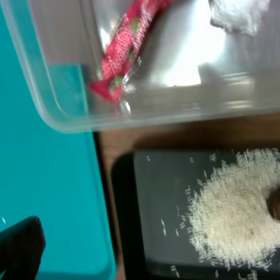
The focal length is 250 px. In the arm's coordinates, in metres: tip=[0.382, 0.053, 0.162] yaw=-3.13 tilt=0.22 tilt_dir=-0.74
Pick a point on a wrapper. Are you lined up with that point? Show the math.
Wrapper: at (127, 47)
Where the gripper would land: (191, 129)
Gap right in the picture ≈ -0.047 m
Gap up in the picture ≈ 0.075 m
Picture right, in the arm's axes = (cos(yaw), sin(yaw)) = (cos(-3.13), sin(-3.13)) = (-1.000, -0.012)
Picture up, in the arm's axes = (-sin(yaw), cos(yaw)) = (0.012, -1.000)
Move = gap right * picture right + gap up * picture up = -0.047 * (-1.000, -0.012) + 0.075 * (0.012, -1.000) = (0.048, -0.074) m
New position = tip + move = (0.382, 0.053) + (0.048, -0.074) = (0.430, -0.021) m
Distance to move = sqrt(0.048^2 + (-0.074)^2) = 0.088 m
Lined up (within 0.02 m)? 0.088 >= 0.02, so no
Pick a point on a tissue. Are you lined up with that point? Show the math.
Tissue: at (235, 15)
Where the gripper would land: (191, 129)
Gap right in the picture ≈ 0.032 m
Gap up in the picture ≈ 0.097 m
Picture right, in the arm's axes = (cos(yaw), sin(yaw)) = (cos(-3.13), sin(-3.13)) = (-1.000, -0.012)
Picture up, in the arm's axes = (-sin(yaw), cos(yaw)) = (0.012, -1.000)
Move = gap right * picture right + gap up * picture up = 0.032 * (-1.000, -0.012) + 0.097 * (0.012, -1.000) = (-0.031, -0.097) m
New position = tip + move = (0.382, 0.053) + (-0.031, -0.097) = (0.351, -0.044) m
Distance to move = sqrt((-0.031)^2 + (-0.097)^2) = 0.102 m
Lined up (within 0.02 m)? 0.102 >= 0.02, so no
